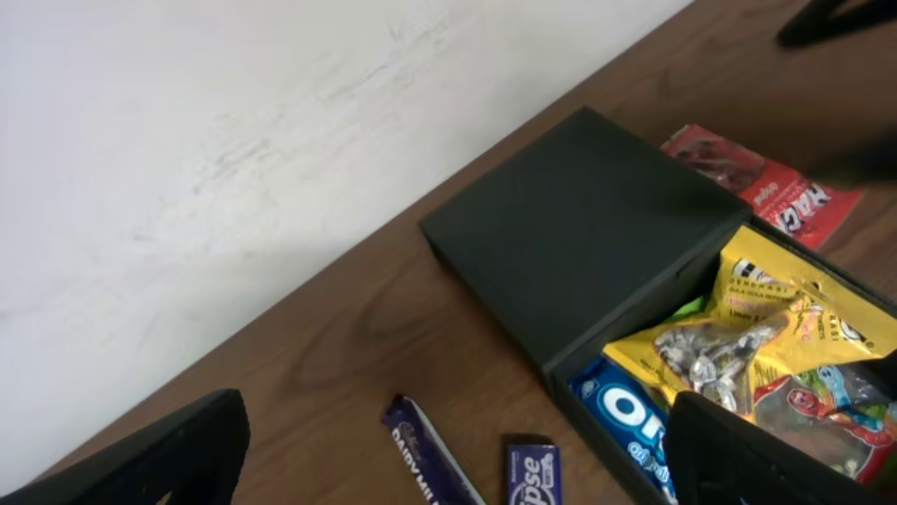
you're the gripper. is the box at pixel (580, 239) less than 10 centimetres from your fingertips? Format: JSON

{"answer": false}

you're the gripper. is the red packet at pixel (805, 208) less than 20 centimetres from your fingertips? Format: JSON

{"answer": false}

